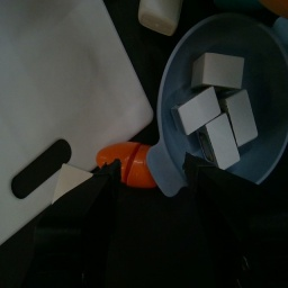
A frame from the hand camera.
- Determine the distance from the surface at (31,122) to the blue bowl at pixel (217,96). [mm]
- Approximately 194 millimetres.
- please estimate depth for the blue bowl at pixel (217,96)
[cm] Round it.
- Approximately 16 centimetres.
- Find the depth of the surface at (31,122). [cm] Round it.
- Approximately 19 centimetres.
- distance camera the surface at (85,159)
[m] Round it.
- Approximately 0.19 metres.
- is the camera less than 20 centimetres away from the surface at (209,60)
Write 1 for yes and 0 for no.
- 1
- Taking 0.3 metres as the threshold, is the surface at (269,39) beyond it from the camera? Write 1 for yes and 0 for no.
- 0
